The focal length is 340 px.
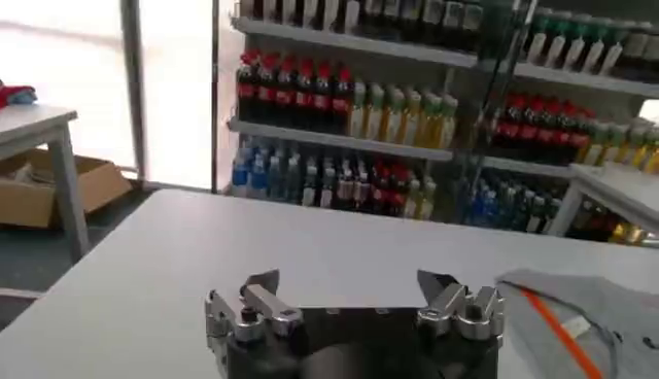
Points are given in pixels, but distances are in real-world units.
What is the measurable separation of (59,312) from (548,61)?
5.138ft

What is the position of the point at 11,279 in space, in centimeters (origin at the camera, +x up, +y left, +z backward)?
(-34.7, 129.1, -136.9)

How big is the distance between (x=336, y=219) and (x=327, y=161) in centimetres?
92.0

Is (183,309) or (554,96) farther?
(554,96)

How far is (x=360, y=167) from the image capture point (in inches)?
57.58

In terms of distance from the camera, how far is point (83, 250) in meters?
1.100

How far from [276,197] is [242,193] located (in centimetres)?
14.3

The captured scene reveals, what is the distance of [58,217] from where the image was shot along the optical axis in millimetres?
1648

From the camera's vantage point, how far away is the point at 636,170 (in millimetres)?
1100

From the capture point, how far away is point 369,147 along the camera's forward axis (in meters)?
1.318

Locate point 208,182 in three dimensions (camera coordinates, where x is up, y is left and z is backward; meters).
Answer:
(0.069, 0.761, -2.116)

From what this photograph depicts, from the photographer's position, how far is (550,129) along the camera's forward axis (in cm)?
134.2

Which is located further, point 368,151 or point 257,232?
point 368,151

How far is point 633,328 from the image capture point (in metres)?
0.405

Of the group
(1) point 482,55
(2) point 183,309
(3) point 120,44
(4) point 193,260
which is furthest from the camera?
(3) point 120,44

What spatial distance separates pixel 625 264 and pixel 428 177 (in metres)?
0.904

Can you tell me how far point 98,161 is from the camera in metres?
1.939

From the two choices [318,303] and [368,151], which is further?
[368,151]

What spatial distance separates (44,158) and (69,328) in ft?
7.030

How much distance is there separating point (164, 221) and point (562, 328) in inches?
21.27

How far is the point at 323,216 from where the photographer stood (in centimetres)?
58.6

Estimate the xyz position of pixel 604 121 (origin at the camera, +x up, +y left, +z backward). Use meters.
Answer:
(0.306, -1.153, -1.416)

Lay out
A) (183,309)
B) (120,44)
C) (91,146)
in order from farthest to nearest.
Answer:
1. (91,146)
2. (120,44)
3. (183,309)
